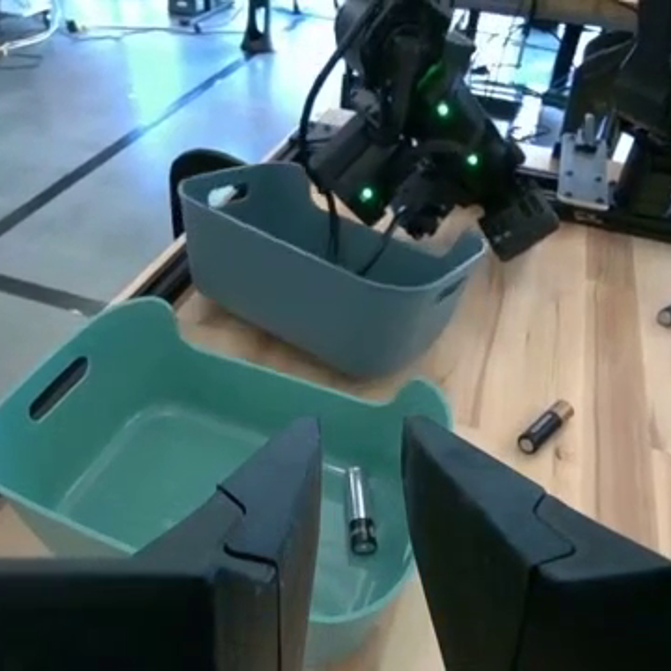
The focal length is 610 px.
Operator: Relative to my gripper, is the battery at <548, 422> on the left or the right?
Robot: Right
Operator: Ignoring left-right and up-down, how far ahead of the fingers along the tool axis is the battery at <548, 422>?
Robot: Approx. 25.0 cm
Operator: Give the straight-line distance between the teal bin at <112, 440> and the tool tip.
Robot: Approx. 28.7 cm
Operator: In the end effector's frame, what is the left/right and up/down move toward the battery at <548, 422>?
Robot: Right by 14.1 cm / down by 12.5 cm
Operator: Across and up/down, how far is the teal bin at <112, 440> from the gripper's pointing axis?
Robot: Left by 13.0 cm / down by 12.4 cm
